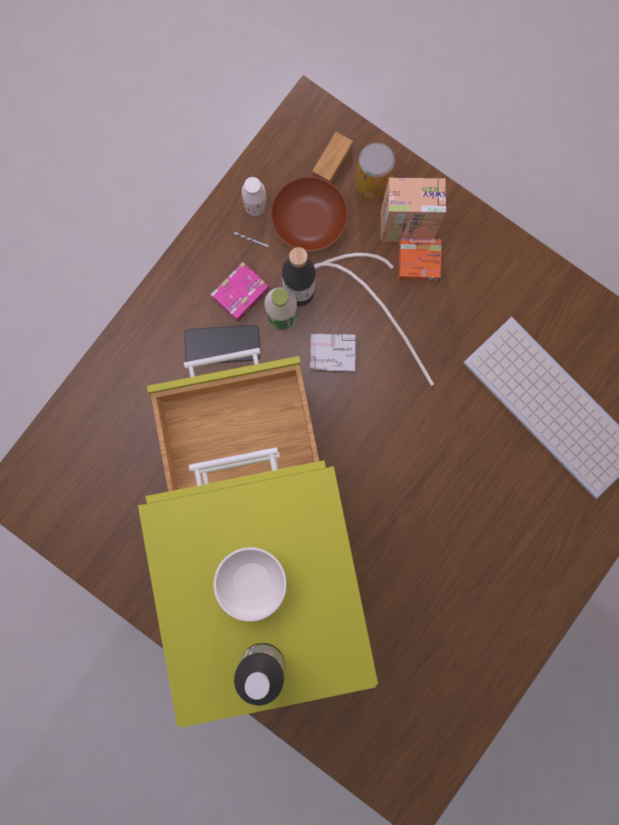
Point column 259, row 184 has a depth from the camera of 1.6m.
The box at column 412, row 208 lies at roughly 1.5m from the camera.
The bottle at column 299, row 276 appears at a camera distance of 1.5m.
